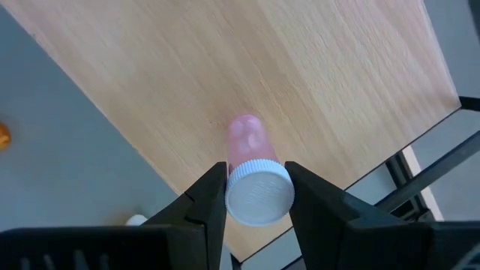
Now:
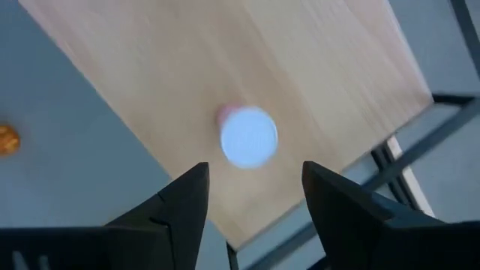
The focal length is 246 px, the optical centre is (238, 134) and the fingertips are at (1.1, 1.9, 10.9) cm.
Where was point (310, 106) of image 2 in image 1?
[326, 111]
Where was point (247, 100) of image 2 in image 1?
[255, 107]
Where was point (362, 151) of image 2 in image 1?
[379, 162]
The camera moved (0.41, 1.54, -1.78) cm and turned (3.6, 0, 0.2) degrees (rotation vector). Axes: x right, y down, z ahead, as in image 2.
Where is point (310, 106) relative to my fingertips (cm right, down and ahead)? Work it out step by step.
Same point in image 1: (326, 111)
Lens distortion: small
Without the rotation = (326, 111) rotated by (-3.6, 0, -0.2) degrees = (326, 126)
Parallax in y = 126 − 106 = 20 px
Pixels from centre = 126 − 134 = -8 px
Depth = (focal length × move down − pixels from centre × move ahead) / parallax = (246 × 1.54 − (-8) × (-1.78)) / 20 = (378.84 − 14.24) / 20 = 364.6 / 20 = 18.2 cm
Right of the camera = (x − centre x) × depth / focal length = (310 − 238) × 18.2 / 246 = 5.3 cm
Down from the camera = (y − centre y) × depth / focal length = (106 − 134) × 18.2 / 246 = -2.1 cm
From the fingertips = (right, down, depth) − fingertips = (5.3, -2.1, 18.2) − (1.1, 1.9, 10.9) = (4.2, -4.0, 7.3) cm
If I closed now, would that point be between the fingertips? no
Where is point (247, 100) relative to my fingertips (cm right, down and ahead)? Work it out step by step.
Same point in image 1: (255, 107)
Lens distortion: small
Without the rotation = (255, 107) rotated by (-3.6, 0, -0.2) degrees = (255, 122)
Parallax in y = 122 − 100 = 22 px
Pixels from centre = 122 − 134 = -12 px
Depth = (focal length × move down − pixels from centre × move ahead) / parallax = (246 × 1.54 − (-12) × (-1.78)) / 22 = (378.84 − 21.36) / 22 = 357.48 / 22 = 16.2 cm
Right of the camera = (x − centre x) × depth / focal length = (247 − 238) × 16.2 / 246 = 0.6 cm
Down from the camera = (y − centre y) × depth / focal length = (100 − 134) × 16.2 / 246 = -2.2 cm
From the fingertips = (right, down, depth) − fingertips = (0.6, -2.2, 16.2) − (1.1, 1.9, 10.9) = (-0.5, -4.1, 5.3) cm
If I closed now, would that point be between the fingertips? no
